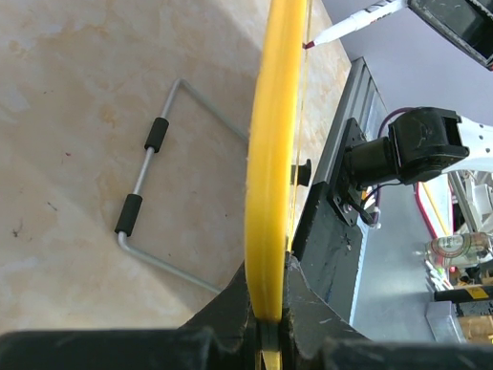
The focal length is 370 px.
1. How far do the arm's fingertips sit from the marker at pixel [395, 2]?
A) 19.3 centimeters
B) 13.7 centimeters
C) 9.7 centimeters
A
